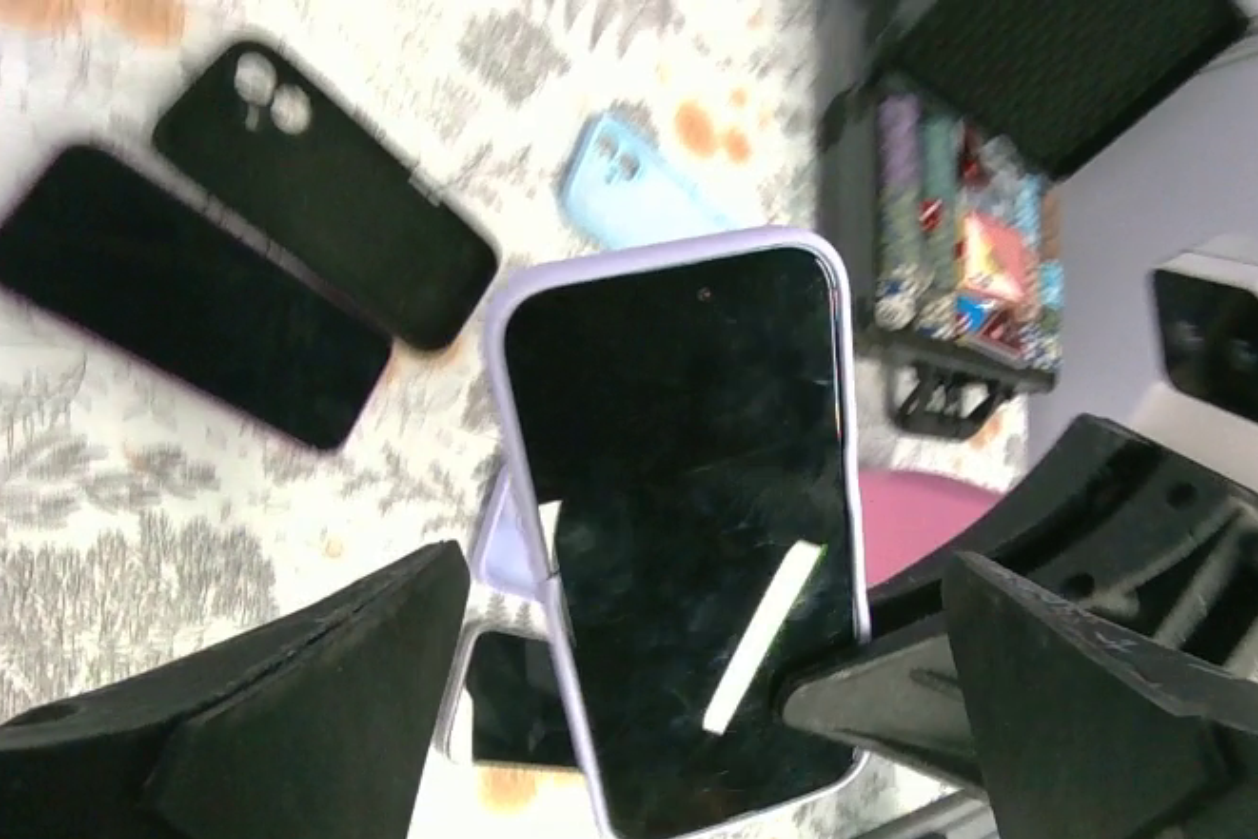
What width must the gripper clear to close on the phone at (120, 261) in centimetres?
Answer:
~6.3 cm.
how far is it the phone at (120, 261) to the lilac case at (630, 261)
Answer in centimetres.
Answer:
~27.8 cm.
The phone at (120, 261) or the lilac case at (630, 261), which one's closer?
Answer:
The lilac case.
